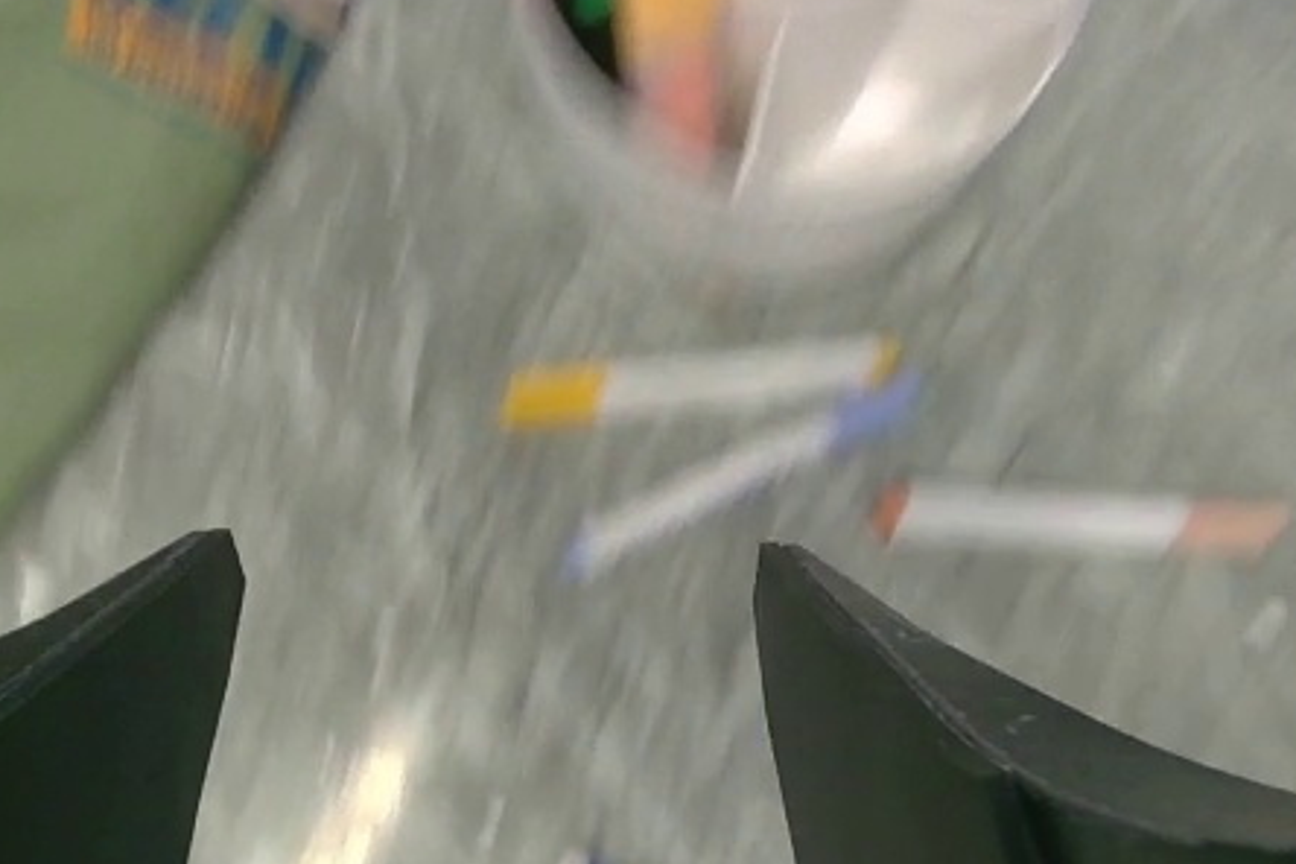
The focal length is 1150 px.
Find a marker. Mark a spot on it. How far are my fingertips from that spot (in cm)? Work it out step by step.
Where the fingertips would meet: pixel (496, 564), depth ≈ 14.9 cm
Marker: pixel (640, 389), depth ≈ 36.9 cm
Forward = object depth - fingertip depth = 36.9 - 14.9 = 22.0 cm
Right of the fingertips ≈ 3.8 cm
Down from the fingertips ≈ -3.0 cm
Total distance = sqrt(forward^2 + right^2 + down^2) = sqrt(22.0^2 + 3.8^2 + (-3.0)^2) = 22.5 cm
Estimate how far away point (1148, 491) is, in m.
0.363
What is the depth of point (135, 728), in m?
0.112
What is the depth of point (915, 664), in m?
0.100
